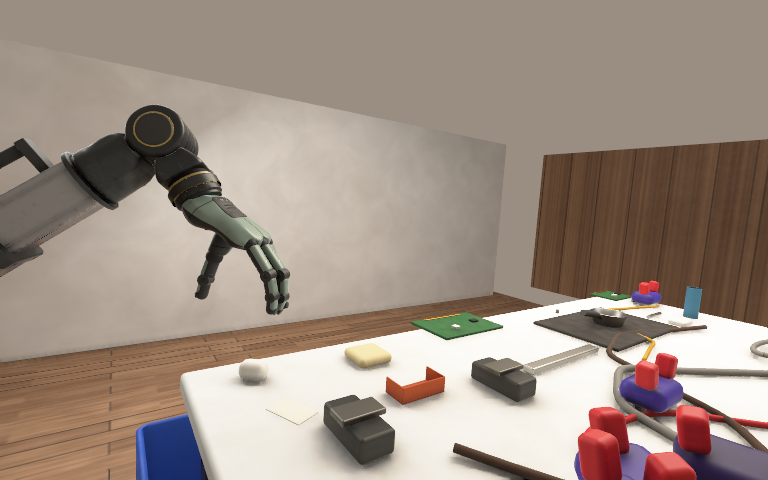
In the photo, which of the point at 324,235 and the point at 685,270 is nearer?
the point at 324,235

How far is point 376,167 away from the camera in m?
3.89

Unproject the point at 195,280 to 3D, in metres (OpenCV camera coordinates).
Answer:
(-1.495, 0.321, 3.046)

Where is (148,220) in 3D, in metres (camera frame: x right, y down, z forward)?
(-1.728, -0.143, 2.817)

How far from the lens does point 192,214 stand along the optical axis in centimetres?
47.6

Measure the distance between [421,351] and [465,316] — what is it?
0.40 metres

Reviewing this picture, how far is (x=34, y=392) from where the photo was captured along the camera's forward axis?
7.017ft

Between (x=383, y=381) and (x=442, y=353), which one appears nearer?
(x=383, y=381)

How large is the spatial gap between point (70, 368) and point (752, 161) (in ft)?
19.87

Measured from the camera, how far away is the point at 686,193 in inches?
168.51

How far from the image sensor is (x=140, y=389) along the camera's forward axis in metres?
2.24

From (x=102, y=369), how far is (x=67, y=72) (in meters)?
1.92

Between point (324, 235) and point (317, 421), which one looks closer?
point (317, 421)

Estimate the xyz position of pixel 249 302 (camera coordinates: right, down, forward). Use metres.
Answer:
(-1.160, 0.539, 3.312)

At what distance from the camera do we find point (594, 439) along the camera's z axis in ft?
1.44

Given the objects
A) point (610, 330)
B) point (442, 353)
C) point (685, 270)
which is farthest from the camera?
point (685, 270)

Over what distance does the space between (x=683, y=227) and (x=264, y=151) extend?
4.54 m

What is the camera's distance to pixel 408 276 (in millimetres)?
4295

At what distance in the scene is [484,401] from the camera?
844 millimetres

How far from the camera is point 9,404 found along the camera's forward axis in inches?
79.17

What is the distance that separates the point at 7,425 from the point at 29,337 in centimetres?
88.7

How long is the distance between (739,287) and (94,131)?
5864 millimetres

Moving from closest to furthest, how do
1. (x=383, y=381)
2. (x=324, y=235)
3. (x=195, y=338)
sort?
1. (x=383, y=381)
2. (x=195, y=338)
3. (x=324, y=235)
